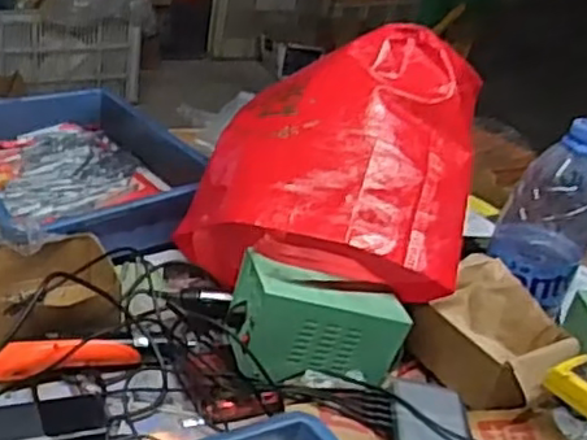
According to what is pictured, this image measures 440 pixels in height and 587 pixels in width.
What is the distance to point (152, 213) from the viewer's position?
3.087 feet

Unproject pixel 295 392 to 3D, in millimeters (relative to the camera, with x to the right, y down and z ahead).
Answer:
(2, 164, 754)

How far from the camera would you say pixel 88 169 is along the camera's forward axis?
1137 millimetres

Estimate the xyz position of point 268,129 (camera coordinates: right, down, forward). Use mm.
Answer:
(-30, -98, 885)

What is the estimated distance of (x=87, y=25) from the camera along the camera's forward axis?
93.89 inches

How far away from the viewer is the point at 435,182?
34.19 inches

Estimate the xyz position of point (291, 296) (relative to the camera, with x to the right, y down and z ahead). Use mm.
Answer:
(-3, 72, 751)

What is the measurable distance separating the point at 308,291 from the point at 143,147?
0.477 metres

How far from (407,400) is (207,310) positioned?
22.5 centimetres

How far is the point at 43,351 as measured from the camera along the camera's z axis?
0.745m

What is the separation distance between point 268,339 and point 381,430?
0.136m

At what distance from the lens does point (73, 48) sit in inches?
98.76

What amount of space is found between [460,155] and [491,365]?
0.235 meters

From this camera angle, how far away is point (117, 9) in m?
2.435

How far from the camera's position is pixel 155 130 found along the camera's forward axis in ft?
3.669

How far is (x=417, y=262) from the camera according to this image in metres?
0.823

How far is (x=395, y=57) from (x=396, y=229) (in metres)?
0.209

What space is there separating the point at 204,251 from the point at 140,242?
0.434 ft
